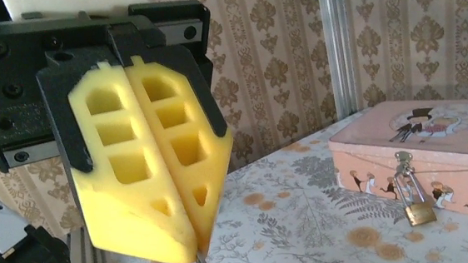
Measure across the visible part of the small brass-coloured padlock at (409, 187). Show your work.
Real size ≈ 9.6 cm
Opposite edges: (397, 152), (423, 223)
Size in the image = √((423 − 397)² + (223 − 152)²) = 76 px
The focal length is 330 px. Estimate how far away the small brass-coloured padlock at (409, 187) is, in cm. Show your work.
Depth = focal length × real size / size in the image = 330 × 9.6 / 76 = 41.7 cm
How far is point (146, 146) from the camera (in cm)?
9.4
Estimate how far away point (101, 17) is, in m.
0.127
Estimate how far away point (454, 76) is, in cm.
61.9
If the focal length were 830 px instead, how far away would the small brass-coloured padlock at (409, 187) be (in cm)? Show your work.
Depth = focal length × real size / size in the image = 830 × 9.6 / 76 = 104.8 cm
